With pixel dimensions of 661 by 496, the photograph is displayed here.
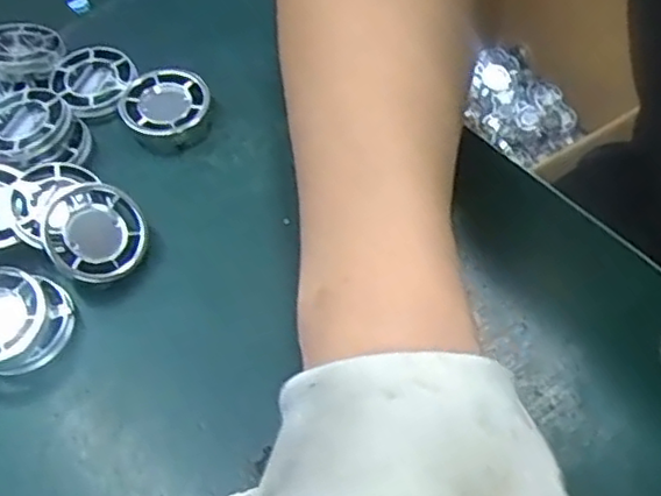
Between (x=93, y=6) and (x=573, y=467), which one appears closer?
(x=573, y=467)

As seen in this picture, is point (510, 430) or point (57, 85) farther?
point (57, 85)

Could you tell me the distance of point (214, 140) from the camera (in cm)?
33.8

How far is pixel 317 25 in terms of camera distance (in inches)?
11.20

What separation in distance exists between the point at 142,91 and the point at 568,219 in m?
0.189

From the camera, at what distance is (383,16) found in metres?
0.282

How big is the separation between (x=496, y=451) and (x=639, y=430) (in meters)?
0.100

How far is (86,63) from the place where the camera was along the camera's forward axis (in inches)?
14.00

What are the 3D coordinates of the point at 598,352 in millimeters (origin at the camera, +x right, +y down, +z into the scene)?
(96, 37, 278)

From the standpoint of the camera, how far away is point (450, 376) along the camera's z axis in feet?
0.645

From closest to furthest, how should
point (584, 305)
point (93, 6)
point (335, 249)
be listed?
point (335, 249) < point (584, 305) < point (93, 6)

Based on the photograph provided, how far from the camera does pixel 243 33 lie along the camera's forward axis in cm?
36.9

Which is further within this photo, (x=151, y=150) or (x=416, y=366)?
(x=151, y=150)

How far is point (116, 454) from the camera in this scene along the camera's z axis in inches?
11.67

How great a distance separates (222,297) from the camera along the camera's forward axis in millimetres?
309

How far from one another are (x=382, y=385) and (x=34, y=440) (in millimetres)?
157

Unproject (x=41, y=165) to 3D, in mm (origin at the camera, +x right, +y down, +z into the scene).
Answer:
(-121, -34, 321)

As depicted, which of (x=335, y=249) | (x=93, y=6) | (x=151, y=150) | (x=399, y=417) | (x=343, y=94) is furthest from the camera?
(x=93, y=6)

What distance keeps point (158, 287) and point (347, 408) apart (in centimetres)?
13.2

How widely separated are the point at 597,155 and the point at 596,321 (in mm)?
207

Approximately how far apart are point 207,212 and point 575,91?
108.0 cm

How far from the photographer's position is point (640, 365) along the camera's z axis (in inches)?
10.81

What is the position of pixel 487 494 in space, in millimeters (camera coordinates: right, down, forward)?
(35, 55, 175)
